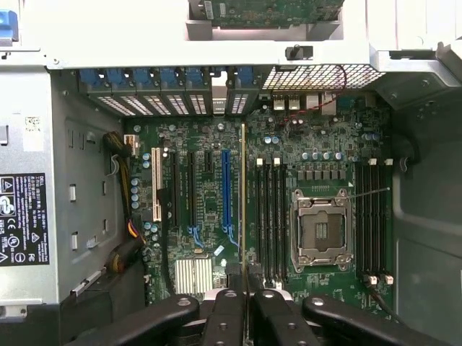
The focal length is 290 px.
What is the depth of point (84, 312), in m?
0.212
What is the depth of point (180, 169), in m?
0.344
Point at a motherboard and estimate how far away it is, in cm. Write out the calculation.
Position in the image: (310, 219)
Edges: (132, 213), (391, 202)
Size in the image = √((391 - 132)² + (213 - 202)²) = 259 px
Real size ≈ 32.0 cm
Depth = focal length × real size / size in the image = 290 × 32.0 / 259 = 35.8 cm
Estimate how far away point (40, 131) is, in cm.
19.5
